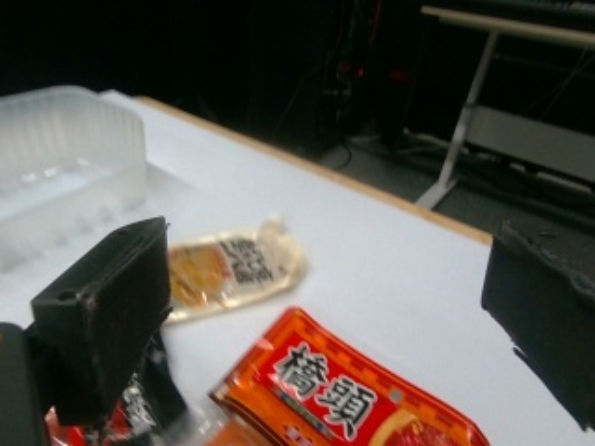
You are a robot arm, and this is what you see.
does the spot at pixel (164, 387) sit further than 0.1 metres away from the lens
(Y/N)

Y.

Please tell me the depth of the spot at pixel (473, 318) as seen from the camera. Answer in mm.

344 millimetres.

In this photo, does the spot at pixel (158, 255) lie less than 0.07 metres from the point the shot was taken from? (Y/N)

N.

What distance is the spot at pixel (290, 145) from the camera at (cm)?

176.9 centimetres.

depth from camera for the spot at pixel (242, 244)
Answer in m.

0.378 metres.

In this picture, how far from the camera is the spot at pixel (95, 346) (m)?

0.063 metres.

